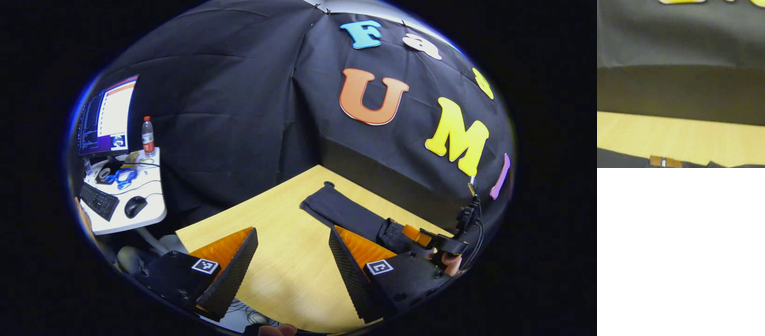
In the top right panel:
Comparing the surface at x=604, y=95 and the surface at x=692, y=17, the smaller distance from the camera belongs to the surface at x=692, y=17.
Comparing the surface at x=598, y=109 and the surface at x=700, y=150, the smaller distance from the camera belongs to the surface at x=700, y=150.
Relative to the camera, the surface at x=679, y=42 sits at a depth of 41.6 cm.
